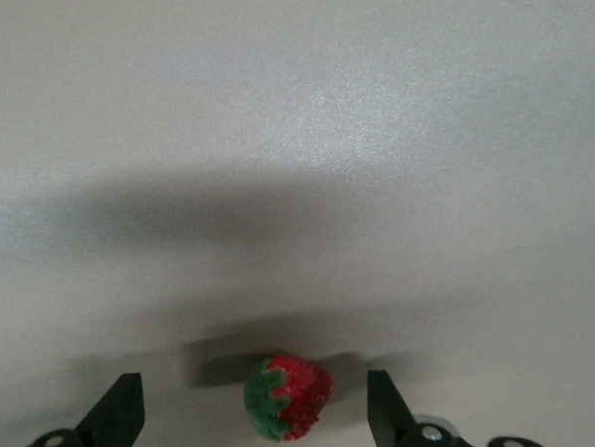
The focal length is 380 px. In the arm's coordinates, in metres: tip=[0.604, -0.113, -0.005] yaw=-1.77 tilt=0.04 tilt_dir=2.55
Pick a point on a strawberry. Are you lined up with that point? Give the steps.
Strawberry: at (286, 391)
Spot straight below the gripper: (256, 378)
Gap right in the picture ≈ 0.013 m
Gap up in the picture ≈ 0.007 m, after correcting for the viewing angle (in raw pixels, the point is below the landing spot)
Picture right, in the arm's axes = (cos(yaw), sin(yaw)) = (cos(-1.77), sin(-1.77)) = (-0.198, -0.980)
Picture up, in the arm's axes = (-sin(yaw), cos(yaw)) = (0.980, -0.198)
Move = gap right × picture right + gap up × picture up = 0.013 × (-0.198, -0.980) + 0.007 × (0.980, -0.198) = (0.004, -0.014) m
Target = tip + move = (0.604, -0.113) + (0.004, -0.014) = (0.608, -0.127) m
Distance to move = √(0.004² + (-0.014)²) = 0.015 m
Lined up (within 0.02 m)? 0.015 < 0.02, so yes
